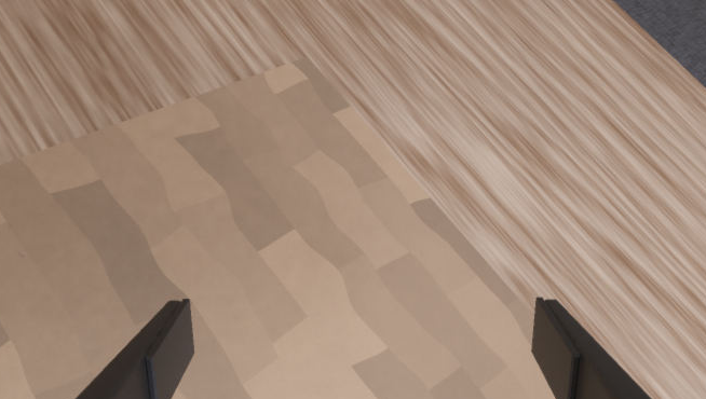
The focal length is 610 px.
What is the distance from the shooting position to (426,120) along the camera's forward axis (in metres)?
0.328

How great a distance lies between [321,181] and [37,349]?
0.434 ft

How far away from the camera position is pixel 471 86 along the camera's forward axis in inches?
13.94

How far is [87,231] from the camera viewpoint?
0.781ft

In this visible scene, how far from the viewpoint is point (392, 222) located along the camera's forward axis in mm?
283

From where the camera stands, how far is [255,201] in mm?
268

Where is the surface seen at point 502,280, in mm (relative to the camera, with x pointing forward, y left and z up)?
(284, -70, -38)

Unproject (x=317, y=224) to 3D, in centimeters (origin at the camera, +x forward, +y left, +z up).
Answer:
(27.1, 1.5, -1.1)

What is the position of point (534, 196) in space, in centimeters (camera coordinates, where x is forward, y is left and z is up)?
(32.1, -9.6, 0.1)

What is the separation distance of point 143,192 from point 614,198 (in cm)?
24.8

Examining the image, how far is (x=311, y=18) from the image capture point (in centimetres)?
34.4

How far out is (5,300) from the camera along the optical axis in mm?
216

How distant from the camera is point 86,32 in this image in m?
0.291

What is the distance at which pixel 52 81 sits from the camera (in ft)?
0.889
